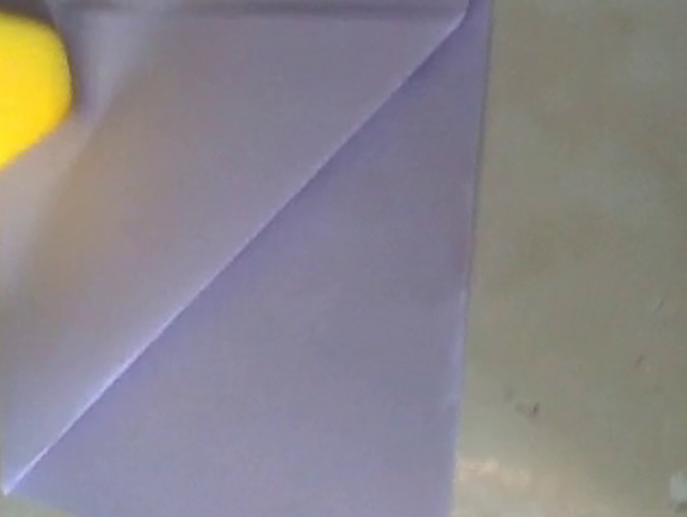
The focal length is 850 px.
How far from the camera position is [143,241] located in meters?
0.146

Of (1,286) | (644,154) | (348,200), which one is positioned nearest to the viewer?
(644,154)

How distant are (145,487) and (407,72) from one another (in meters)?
0.090

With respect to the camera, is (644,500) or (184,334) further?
(184,334)

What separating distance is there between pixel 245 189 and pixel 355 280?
2.3 cm

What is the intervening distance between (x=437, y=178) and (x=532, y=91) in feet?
0.057

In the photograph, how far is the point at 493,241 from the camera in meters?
0.113

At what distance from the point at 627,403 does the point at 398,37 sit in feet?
0.186

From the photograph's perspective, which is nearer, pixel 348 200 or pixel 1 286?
pixel 348 200

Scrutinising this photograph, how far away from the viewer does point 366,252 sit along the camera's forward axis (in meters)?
0.124

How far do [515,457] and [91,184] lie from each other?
0.086 metres

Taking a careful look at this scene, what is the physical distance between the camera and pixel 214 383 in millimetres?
143

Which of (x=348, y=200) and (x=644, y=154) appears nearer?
(x=644, y=154)

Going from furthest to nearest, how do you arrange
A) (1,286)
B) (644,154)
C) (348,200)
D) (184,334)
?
1. (1,286)
2. (184,334)
3. (348,200)
4. (644,154)

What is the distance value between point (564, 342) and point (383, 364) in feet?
0.091

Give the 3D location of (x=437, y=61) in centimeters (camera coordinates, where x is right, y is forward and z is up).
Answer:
(1.2, 11.3, 2.6)

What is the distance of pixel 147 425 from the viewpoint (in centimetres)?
15.3

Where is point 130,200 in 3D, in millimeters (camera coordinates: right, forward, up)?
(-36, 146, 10)

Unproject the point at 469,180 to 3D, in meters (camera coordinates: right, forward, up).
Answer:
(0.017, 0.114, 0.010)

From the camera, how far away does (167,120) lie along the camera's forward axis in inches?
5.48

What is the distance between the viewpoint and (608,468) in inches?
4.32

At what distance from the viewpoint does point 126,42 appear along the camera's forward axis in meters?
0.141

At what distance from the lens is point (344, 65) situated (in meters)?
0.121
